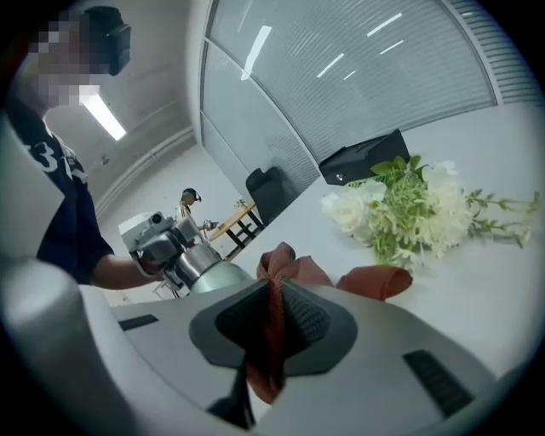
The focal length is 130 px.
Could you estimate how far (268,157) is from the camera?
4.170 ft

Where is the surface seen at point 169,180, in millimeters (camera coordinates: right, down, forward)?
(-2302, -803, 2284)

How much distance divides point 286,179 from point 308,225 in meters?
1.088

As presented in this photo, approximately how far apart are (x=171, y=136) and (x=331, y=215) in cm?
326.4

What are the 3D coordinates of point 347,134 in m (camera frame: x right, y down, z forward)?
(0.408, -0.465, 0.602)

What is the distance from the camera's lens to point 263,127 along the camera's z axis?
1007 millimetres

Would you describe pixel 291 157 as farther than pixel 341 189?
Yes

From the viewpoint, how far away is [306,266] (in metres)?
0.113

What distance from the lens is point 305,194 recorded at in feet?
1.750

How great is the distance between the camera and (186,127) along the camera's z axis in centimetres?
204.7

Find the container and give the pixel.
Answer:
[213,277]

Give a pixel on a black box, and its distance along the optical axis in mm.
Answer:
[365,157], 207 mm

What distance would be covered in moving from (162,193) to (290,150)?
2837 millimetres

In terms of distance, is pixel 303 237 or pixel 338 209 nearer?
pixel 338 209

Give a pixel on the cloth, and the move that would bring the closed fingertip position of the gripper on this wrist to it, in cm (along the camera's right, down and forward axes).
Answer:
(275,293), offset (0.7, 1.1, -0.7)

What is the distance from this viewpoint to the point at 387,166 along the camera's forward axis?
0.170 metres

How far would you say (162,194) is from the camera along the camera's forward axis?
2.219 m

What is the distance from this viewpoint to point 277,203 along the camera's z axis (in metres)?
1.310

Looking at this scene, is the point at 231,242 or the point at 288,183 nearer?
the point at 288,183

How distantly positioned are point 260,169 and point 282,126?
1.639 feet
